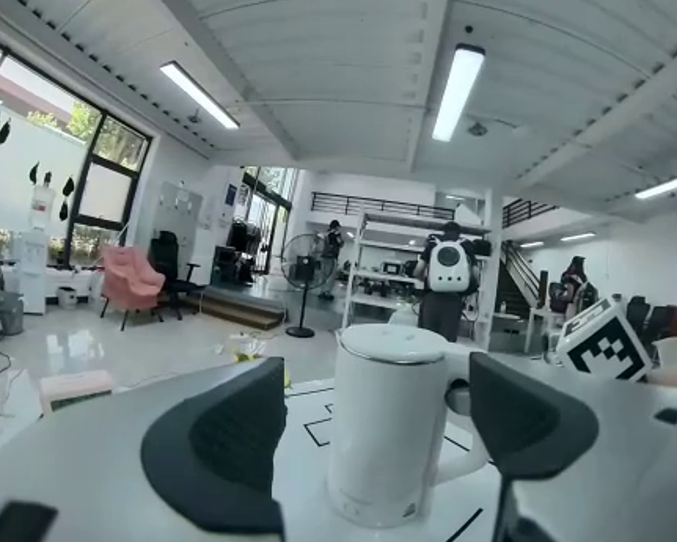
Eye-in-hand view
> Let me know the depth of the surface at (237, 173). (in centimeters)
480.8 centimeters, roughly.
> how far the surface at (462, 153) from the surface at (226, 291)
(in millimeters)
Best guess: 4203 millimeters.
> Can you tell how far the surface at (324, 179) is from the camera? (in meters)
The depth is 4.918 meters.
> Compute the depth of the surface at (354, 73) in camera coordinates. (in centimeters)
Looks like 178.1 centimeters.
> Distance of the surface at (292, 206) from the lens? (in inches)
It's about 190.4 inches away.
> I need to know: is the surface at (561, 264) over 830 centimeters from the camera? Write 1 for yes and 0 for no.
0
